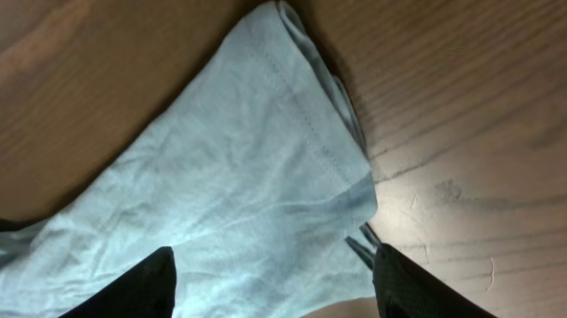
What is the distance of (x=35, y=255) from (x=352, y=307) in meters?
0.271

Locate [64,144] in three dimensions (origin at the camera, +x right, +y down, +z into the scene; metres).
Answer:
(-0.157, -0.011, 0.216)

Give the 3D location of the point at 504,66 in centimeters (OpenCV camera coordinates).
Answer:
(10.6, -4.5, 15.2)

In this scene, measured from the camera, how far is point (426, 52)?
6.07 inches

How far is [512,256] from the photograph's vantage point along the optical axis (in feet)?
0.660

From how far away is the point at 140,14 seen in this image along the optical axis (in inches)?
6.55

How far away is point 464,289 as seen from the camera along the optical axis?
22.0cm

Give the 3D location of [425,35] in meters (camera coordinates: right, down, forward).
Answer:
(0.068, -0.059, 0.151)

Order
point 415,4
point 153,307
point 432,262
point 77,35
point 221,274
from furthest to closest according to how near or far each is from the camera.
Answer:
1. point 221,274
2. point 432,262
3. point 77,35
4. point 415,4
5. point 153,307

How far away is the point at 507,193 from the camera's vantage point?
0.182m

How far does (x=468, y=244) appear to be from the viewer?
202 millimetres

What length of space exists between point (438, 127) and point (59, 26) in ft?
0.737

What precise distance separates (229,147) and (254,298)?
0.471 ft

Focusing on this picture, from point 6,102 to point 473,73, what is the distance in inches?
11.46

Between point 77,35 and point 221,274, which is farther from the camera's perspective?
point 221,274

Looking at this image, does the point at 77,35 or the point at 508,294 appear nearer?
the point at 77,35

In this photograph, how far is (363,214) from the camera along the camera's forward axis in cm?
20.4

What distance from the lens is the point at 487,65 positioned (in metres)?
0.153

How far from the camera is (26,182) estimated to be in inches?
9.43

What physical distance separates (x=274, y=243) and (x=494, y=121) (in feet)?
0.511

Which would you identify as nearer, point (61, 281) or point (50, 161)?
point (50, 161)

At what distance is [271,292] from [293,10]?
209 millimetres

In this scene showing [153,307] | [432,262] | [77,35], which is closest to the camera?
[153,307]
